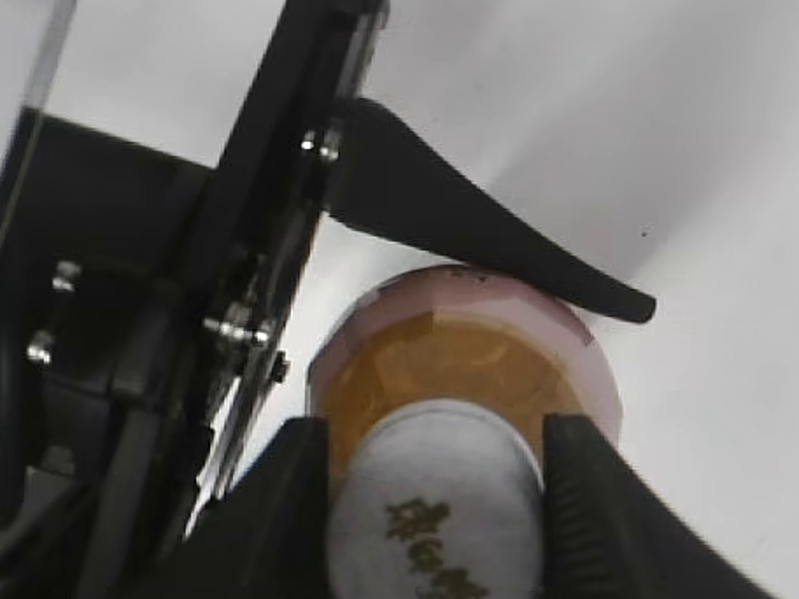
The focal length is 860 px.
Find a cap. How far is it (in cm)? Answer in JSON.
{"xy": [433, 535], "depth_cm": 10.7}
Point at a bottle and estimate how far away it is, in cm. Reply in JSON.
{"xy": [440, 373], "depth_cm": 14.9}
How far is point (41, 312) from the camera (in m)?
0.143
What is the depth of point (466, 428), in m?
0.111
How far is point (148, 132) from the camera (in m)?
0.335
